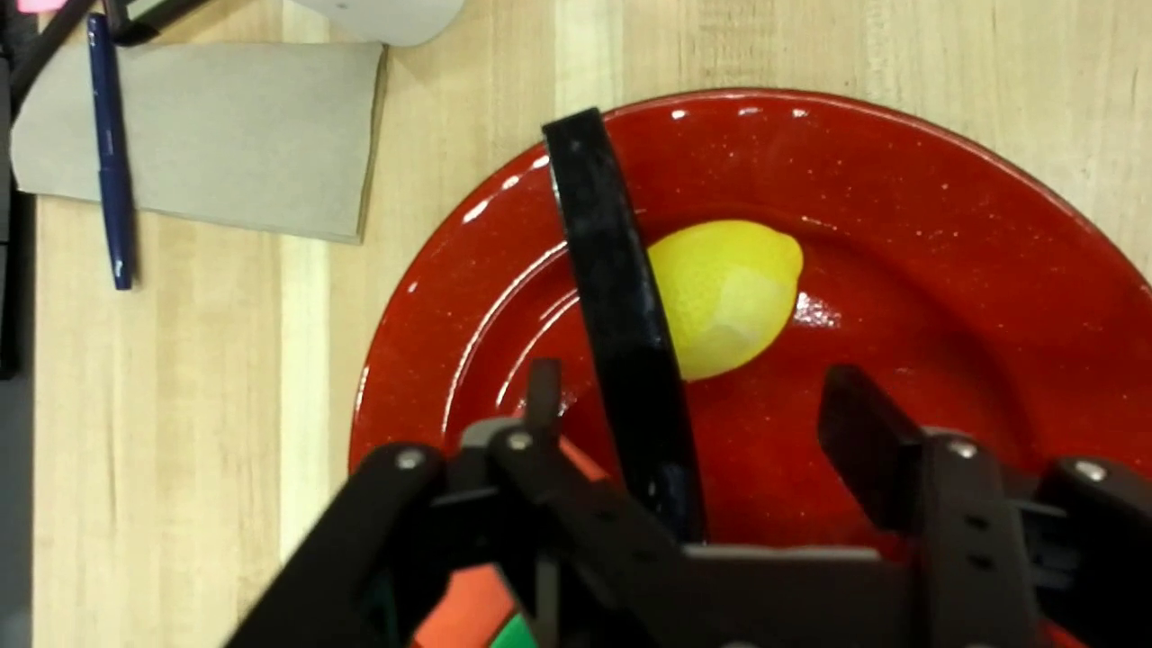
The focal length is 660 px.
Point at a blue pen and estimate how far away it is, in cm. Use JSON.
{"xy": [110, 153], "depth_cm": 32.4}
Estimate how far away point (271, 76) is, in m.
0.295
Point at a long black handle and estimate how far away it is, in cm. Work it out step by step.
Pixel: (621, 306)
Edge pixels: (588, 339), (667, 320)
Size in pixels = sqrt((667 - 588)**2 + (339 - 320)**2) = 81 px
True size ~ 1.9 cm
Distance = focal length * true size / size in pixels = 660 * 1.9 / 81 = 15.5 cm
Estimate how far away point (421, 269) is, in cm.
23.3
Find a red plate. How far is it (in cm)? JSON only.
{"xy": [910, 180], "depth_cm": 18.6}
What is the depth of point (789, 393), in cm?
21.3
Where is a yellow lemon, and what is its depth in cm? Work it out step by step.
Pixel: (734, 297)
Edge pixels: (716, 220), (754, 358)
Size in pixels = sqrt((754 - 716)**2 + (358 - 220)**2) = 143 px
True size ~ 4.3 cm
Distance = focal length * true size / size in pixels = 660 * 4.3 / 143 = 19.8 cm
